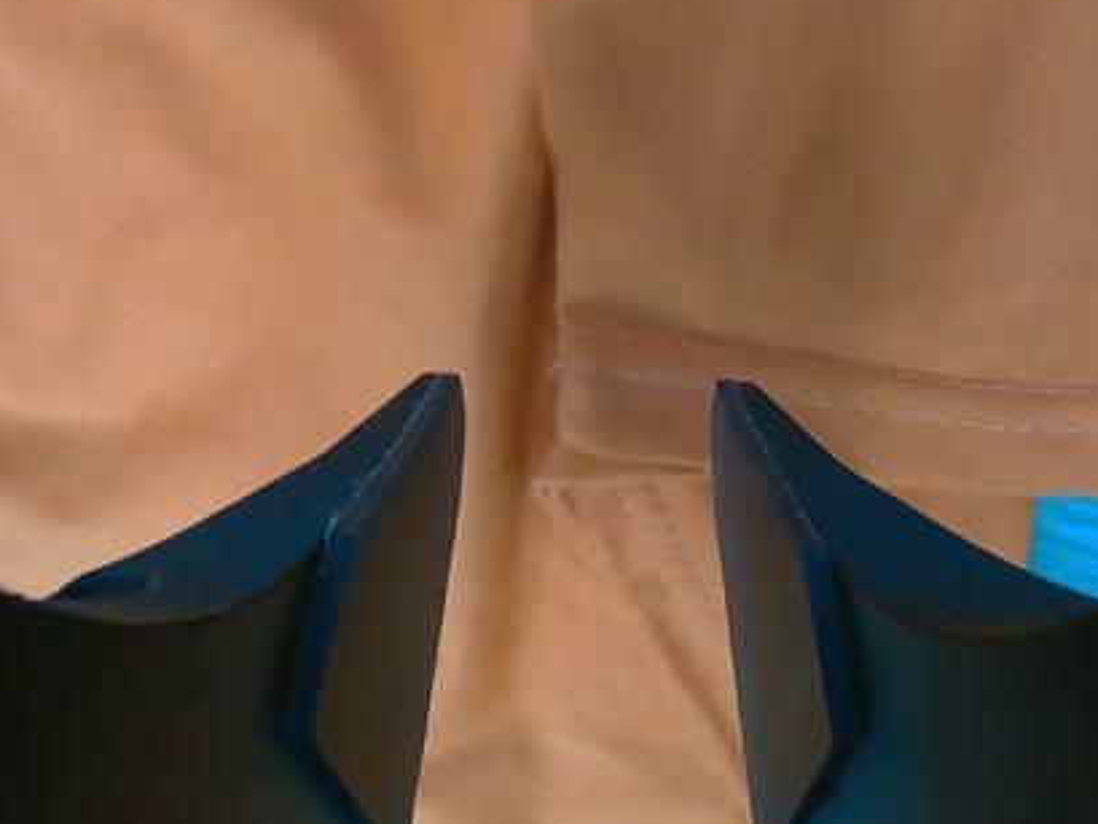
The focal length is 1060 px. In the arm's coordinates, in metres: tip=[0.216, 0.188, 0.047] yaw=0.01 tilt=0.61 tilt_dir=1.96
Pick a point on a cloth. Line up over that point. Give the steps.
Cloth: at (264, 28)
Going straight down, the gripper lands at: (614, 355)
Gap right in the image ≈ -0.065 m
Gap up in the image ≈ 0.049 m
Image right, in the arm's axes = (cos(yaw), sin(yaw)) = (cos(0.01), sin(0.01)) = (1.000, 0.010)
Image up, in the arm's axes = (-sin(yaw), cos(yaw)) = (-0.010, 1.000)
Move = gap right × image right + gap up × image up = -0.065 × (1.000, 0.010) + 0.049 × (-0.010, 1.000) = (-0.065, 0.048) m
Target = tip + move = (0.216, 0.188) + (-0.065, 0.048) = (0.151, 0.236) m
Length of the move = √((-0.065)² + 0.048²) = 0.081 m
Lined up before the move (within 0.02 m)? 0.081 ≥ 0.02, so no
